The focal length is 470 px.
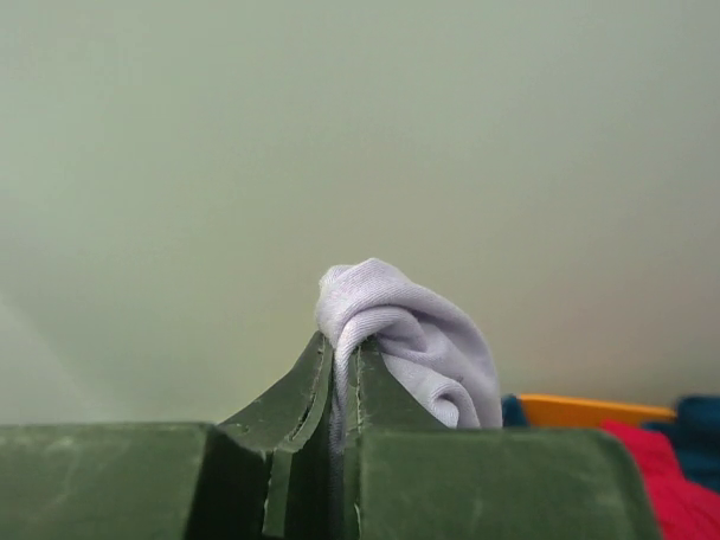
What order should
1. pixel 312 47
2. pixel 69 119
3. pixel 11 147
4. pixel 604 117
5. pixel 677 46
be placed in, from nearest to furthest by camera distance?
pixel 677 46, pixel 604 117, pixel 312 47, pixel 69 119, pixel 11 147

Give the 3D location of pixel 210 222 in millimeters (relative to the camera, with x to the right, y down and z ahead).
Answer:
(-204, -65, 639)

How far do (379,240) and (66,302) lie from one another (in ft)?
2.131

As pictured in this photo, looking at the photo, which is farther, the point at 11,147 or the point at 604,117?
the point at 11,147

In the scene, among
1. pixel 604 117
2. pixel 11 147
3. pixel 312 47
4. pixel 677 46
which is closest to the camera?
pixel 677 46

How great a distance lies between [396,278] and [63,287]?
0.896 m

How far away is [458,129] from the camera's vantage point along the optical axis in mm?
464

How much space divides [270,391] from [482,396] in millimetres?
89

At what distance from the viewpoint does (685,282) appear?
483 millimetres

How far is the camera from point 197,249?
67.7 cm

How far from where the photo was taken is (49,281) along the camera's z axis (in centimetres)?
84.4

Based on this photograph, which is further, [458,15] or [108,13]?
[108,13]

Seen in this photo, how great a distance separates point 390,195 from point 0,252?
743 millimetres

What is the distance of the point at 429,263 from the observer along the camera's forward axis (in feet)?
1.867

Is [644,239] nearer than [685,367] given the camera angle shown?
Yes

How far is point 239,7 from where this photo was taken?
0.458 m

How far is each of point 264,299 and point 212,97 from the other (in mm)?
293

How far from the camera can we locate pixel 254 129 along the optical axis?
20.96 inches

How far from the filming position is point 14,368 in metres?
0.818

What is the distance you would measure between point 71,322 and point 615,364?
36.95 inches

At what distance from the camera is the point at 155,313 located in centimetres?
80.3

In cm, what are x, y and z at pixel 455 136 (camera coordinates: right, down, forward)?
(9.5, -13.3, 47.0)

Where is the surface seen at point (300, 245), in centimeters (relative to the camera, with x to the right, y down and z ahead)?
(-7.8, -3.1, 61.5)
